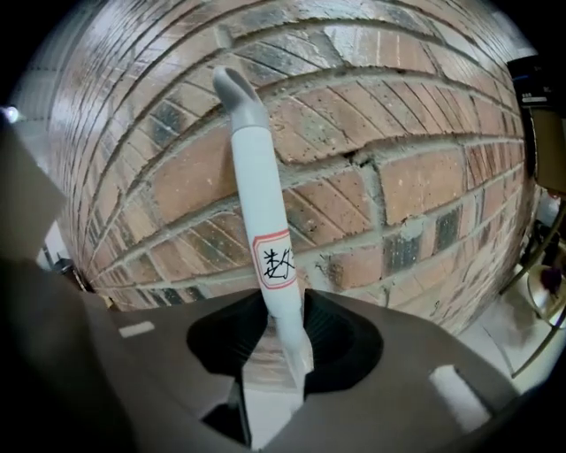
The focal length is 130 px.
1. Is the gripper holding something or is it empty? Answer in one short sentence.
The gripper is holding a long white object with a grey end.
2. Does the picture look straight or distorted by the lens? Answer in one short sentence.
The picture is distorted by a wide-angle lens, so straight lines look curved.
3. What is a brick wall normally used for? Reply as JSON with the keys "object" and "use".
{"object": "brick wall", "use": "enclosing or dividing a space"}
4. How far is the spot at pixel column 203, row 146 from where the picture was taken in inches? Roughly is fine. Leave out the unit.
3
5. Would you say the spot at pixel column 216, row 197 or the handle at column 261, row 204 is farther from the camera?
spot at pixel column 216, row 197
